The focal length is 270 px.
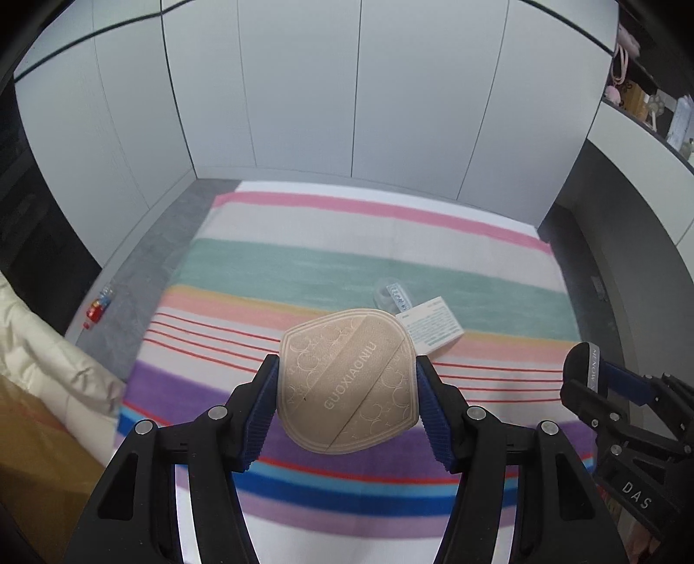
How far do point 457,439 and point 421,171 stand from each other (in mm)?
1107

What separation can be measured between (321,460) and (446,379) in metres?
0.143

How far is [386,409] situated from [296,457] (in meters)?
0.151

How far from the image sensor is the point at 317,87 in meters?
0.781

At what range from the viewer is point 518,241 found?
369 mm

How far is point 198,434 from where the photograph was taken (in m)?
0.060

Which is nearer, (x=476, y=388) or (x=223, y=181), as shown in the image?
(x=476, y=388)

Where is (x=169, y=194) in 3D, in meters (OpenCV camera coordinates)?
(-0.912, -0.514, 1.097)

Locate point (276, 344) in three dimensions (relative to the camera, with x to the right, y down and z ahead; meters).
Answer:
(-0.070, 0.052, 0.260)

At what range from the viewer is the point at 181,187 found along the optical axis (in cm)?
117.2

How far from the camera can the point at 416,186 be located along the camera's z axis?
3.453ft

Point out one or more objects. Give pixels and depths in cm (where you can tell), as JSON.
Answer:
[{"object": "striped cloth", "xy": [303, 269], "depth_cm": 31.5}, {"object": "cream padded sleeve", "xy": [52, 369]}, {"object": "beige powder puff", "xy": [347, 382], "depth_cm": 10.5}]

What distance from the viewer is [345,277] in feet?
1.024

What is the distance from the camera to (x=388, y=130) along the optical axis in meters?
0.878

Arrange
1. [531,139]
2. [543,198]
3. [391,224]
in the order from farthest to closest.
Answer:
[543,198], [531,139], [391,224]

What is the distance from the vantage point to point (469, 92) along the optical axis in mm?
654

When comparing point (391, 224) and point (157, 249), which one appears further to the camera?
point (157, 249)

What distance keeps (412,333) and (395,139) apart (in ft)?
3.090
